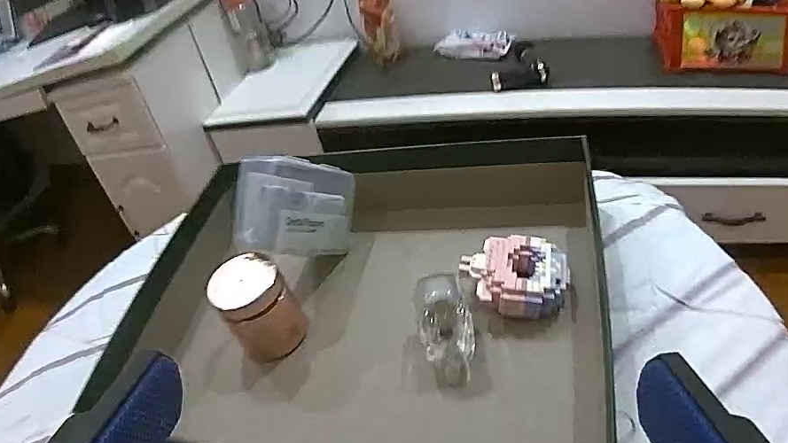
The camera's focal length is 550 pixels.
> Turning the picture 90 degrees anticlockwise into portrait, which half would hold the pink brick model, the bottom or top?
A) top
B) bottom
A
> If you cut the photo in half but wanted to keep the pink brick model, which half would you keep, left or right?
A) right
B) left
A
